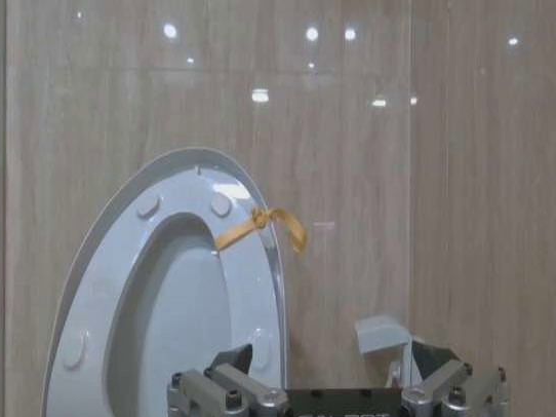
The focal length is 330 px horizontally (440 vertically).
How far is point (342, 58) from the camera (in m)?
0.870
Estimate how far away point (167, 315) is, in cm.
59.7
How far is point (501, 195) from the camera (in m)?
0.416
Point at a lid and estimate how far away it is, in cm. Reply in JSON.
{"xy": [185, 349], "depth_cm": 58.2}
